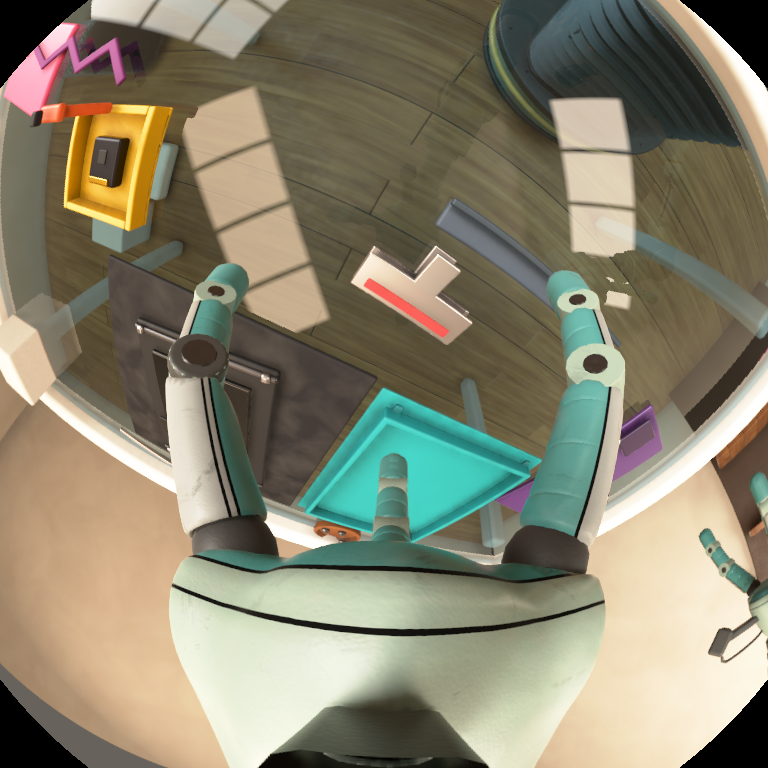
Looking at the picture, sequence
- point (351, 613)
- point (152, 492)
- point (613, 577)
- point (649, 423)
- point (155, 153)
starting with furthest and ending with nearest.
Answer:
point (152, 492) → point (613, 577) → point (649, 423) → point (155, 153) → point (351, 613)

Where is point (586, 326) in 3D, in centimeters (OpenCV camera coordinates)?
(6.2, -1.8, 7.4)

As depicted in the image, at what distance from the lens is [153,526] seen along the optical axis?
1289mm

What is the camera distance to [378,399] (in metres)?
0.285

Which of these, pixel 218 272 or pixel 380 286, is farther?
pixel 380 286

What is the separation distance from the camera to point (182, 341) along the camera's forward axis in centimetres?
6.7

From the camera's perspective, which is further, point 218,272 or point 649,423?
point 649,423

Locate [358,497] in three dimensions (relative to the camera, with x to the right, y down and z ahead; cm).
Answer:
(-3.9, 17.3, 42.1)

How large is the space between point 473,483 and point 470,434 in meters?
0.109

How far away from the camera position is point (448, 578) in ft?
0.084

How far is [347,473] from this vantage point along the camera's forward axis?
378 mm

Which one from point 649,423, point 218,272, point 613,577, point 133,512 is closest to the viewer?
point 218,272

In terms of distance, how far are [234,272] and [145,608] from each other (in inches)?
81.06

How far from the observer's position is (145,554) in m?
1.142

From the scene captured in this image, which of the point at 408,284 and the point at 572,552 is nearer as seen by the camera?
the point at 572,552

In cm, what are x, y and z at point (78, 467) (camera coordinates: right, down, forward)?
(-209.8, 57.3, 115.0)

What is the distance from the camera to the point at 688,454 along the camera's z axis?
32.8 centimetres

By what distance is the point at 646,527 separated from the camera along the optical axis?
1.016 metres

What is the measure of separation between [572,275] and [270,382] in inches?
9.85

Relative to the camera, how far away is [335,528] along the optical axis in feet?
1.610

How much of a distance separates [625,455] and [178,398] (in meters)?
0.468

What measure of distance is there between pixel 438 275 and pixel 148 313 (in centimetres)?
28.5

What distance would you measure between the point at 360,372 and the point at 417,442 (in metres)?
0.115
